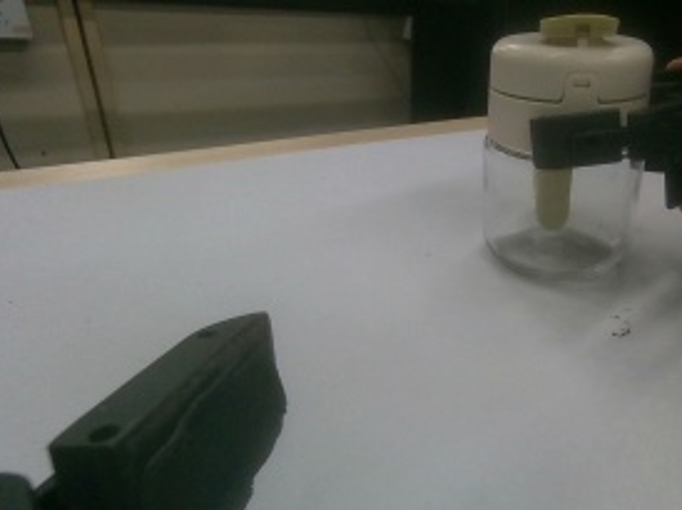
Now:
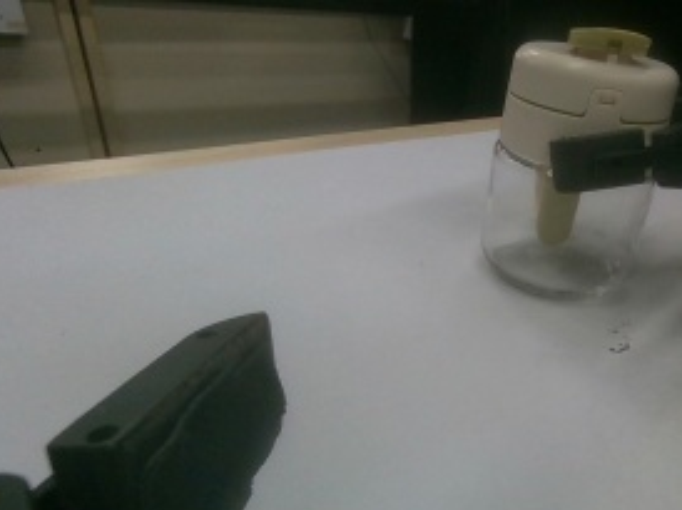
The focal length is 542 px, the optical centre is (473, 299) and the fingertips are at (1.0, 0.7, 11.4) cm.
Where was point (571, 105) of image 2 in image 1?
[548, 93]
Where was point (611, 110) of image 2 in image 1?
[586, 93]
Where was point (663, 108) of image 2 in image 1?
[637, 85]
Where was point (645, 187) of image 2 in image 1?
[632, 175]
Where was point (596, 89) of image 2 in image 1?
[570, 74]
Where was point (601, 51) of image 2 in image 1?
[571, 36]
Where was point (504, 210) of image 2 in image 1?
[501, 200]
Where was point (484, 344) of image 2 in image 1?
[489, 329]
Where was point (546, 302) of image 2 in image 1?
[547, 288]
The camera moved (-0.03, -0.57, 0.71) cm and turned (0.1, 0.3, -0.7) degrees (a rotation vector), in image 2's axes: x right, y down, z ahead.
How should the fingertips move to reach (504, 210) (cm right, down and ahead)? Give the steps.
In image 1: (501, 200)
Lens distortion: small
With the camera's turn undone = (501, 200) rotated by (-0.1, -0.3, 0.7) degrees = (499, 201)
Parallax in y = 201 - 210 = -9 px, too small to triangulate
Estimated depth ≈ 27.3 cm
Right of the camera = (x - centre x) × depth / focal length = (504 - 473) × 27.3 / 542 = 1.6 cm
Down from the camera = (y - centre y) × depth / focal length = (210 - 299) × 27.3 / 542 = -4.5 cm
From the fingertips = (right, down, depth) - fingertips = (1.6, -4.5, 27.3) - (1.0, 0.7, 11.4) = (0.6, -5.2, 15.9) cm
Between the fingers? no
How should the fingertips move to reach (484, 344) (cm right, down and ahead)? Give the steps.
In image 1: (489, 329)
Lens distortion: small
With the camera's turn undone = (489, 329) rotated by (-0.1, -0.3, 0.7) degrees = (486, 330)
Parallax in y = 330 - 344 = -14 px
Pixels from centre = 330 - 299 = 31 px
Depth = (focal length × move down - pixels from centre × move ahead) / parallax = (542 × (-0.57) - 31 × 0.71) / (-14) = (-308.94 - 22.01) / (-14) = -330.95 / (-14) = 23.6 cm
Right of the camera = (x - centre x) × depth / focal length = (484 - 473) × 23.6 / 542 = 0.5 cm
Down from the camera = (y - centre y) × depth / focal length = (344 - 299) × 23.6 / 542 = 2.0 cm
From the fingertips = (right, down, depth) - fingertips = (0.5, 2.0, 23.6) - (1.0, 0.7, 11.4) = (-0.5, 1.3, 12.2) cm
Between the fingers? no
